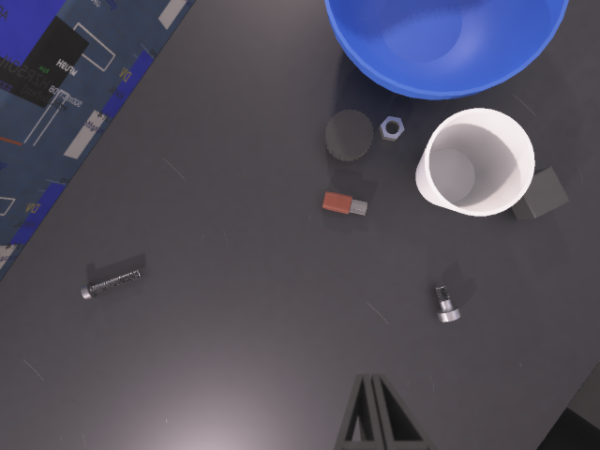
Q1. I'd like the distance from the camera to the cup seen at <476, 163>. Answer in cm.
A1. 37.4 cm

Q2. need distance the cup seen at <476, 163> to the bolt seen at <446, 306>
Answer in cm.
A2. 13.1 cm

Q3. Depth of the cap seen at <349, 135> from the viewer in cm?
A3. 36.9 cm

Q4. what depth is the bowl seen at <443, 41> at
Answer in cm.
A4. 38.4 cm

